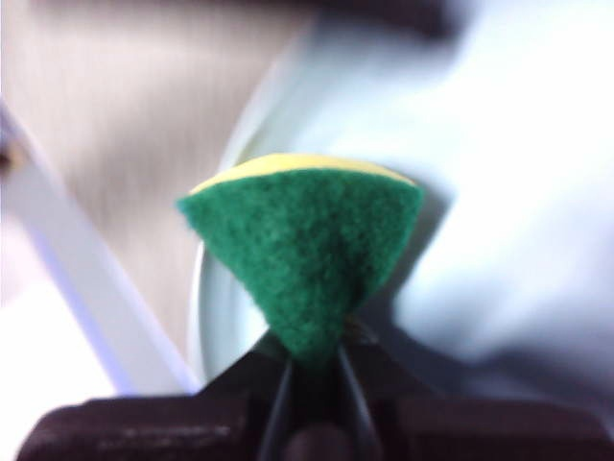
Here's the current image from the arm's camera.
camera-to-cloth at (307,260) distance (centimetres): 9
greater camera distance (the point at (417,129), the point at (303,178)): point at (417,129)
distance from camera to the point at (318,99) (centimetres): 15
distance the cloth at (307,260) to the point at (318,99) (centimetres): 7
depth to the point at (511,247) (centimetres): 12
